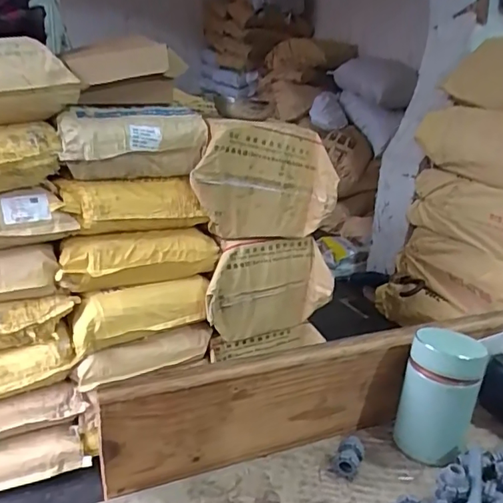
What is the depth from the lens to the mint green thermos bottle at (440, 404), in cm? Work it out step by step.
Opposite edges: (457, 332), (420, 462)
Actual size across the line of sight ≈ 13.0 cm
Apparent size = √((457 − 420)² + (462 − 332)²) = 135 px
Focal length ≈ 510 px
Distance = focal length × actual size ÷ apparent size = 510 × 13.0 ÷ 135 = 49.1 cm
